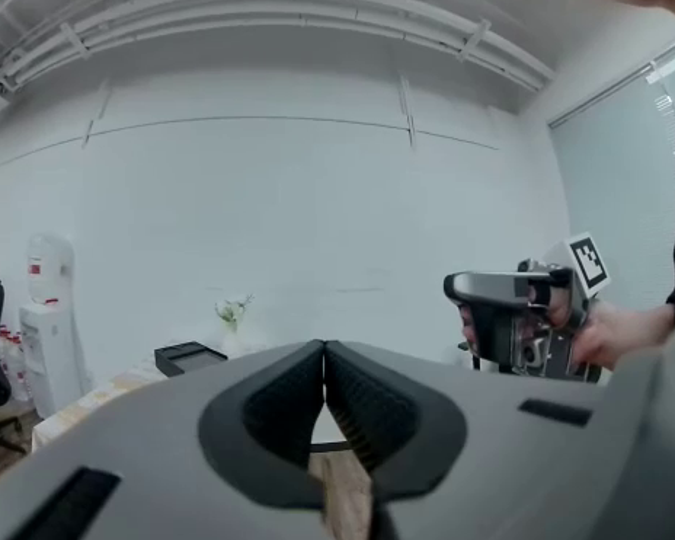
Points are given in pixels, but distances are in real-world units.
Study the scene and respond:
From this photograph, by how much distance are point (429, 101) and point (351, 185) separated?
1.06m

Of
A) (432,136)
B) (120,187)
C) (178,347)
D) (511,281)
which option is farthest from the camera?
(432,136)

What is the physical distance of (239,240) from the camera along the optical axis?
1.16 meters

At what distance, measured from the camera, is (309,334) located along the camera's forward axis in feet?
4.13

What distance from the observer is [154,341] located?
1072 millimetres

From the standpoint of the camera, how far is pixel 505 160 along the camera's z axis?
1.55 m

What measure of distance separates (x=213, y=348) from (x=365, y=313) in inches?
36.02

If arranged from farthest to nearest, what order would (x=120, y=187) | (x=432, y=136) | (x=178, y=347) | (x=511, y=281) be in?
(x=432, y=136) > (x=120, y=187) > (x=178, y=347) > (x=511, y=281)

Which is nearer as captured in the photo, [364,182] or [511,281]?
[511,281]

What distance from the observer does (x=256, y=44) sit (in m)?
1.10

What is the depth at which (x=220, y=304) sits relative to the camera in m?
0.86

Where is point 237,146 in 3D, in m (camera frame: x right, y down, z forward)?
(-0.609, -0.753, 1.126)

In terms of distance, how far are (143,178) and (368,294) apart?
1.61m

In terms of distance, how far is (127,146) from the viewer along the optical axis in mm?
958

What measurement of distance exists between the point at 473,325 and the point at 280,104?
1.58m

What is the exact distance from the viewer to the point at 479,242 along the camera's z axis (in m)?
1.49

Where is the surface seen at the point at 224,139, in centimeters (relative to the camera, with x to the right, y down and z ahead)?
(-70.0, -80.7, 110.6)

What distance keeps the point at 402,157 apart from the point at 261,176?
0.94 meters

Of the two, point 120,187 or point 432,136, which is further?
point 432,136

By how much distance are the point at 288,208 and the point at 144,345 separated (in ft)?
4.09

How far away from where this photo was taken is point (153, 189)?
1.03 metres

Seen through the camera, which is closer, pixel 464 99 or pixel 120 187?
pixel 120 187

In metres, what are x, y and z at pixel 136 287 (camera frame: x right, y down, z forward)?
(-1.214, 0.152, 1.037)
